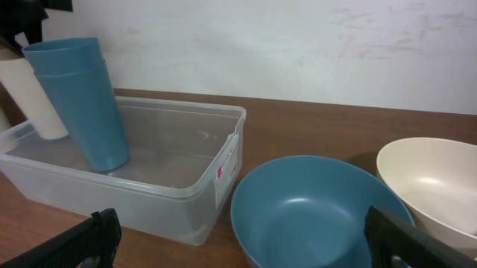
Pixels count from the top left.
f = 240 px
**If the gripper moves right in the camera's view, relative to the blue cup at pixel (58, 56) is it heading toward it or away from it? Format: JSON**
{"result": "away from it"}

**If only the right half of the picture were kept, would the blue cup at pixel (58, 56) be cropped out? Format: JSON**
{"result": "yes"}

